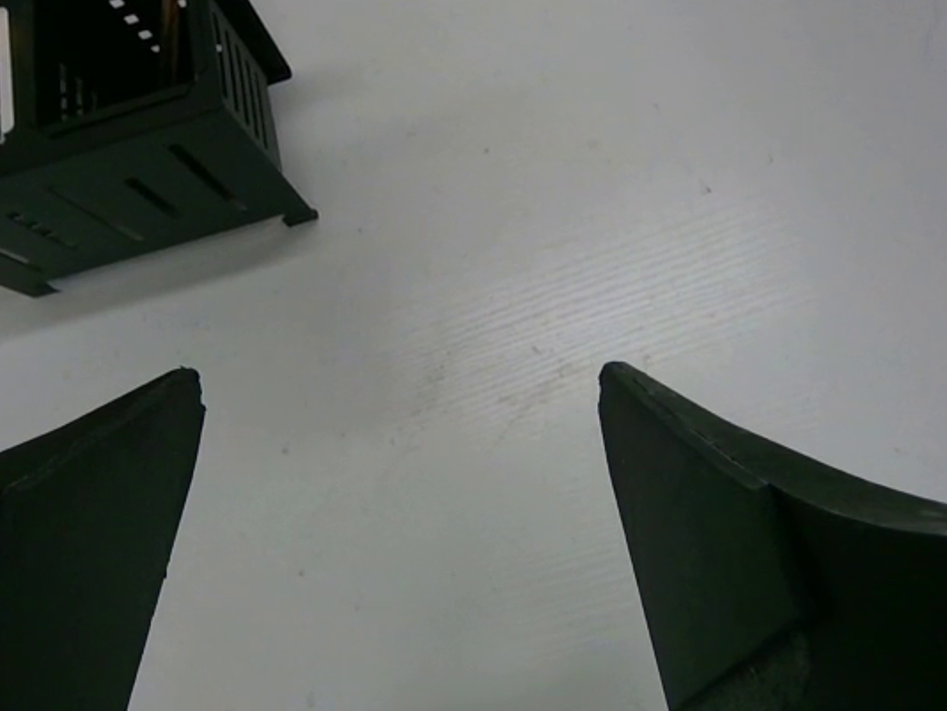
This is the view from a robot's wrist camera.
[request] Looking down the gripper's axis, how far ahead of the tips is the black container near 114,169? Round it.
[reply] Looks like 0.16 m.
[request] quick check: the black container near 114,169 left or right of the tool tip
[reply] It's left for the black container near 114,169.
